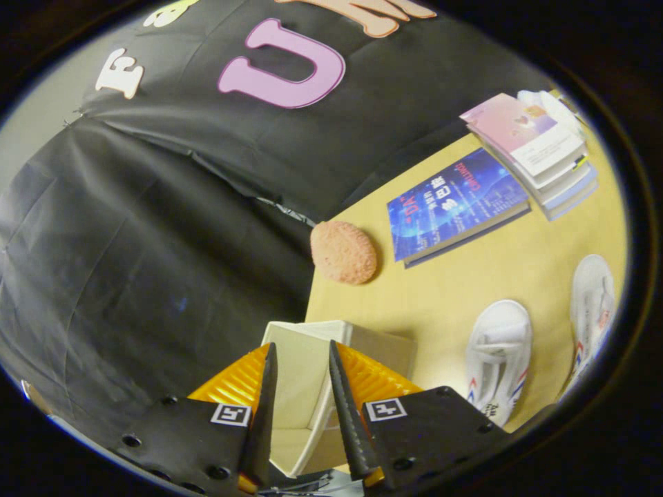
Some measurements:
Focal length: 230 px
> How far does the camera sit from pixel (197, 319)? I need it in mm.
roughly 525 mm
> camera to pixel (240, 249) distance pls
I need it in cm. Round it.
roughly 67 cm
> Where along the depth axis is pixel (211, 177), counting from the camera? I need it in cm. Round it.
roughly 66 cm
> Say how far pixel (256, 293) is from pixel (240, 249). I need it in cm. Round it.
roughly 17 cm
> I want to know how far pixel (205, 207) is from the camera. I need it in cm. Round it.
roughly 63 cm
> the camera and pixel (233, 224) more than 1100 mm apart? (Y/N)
N
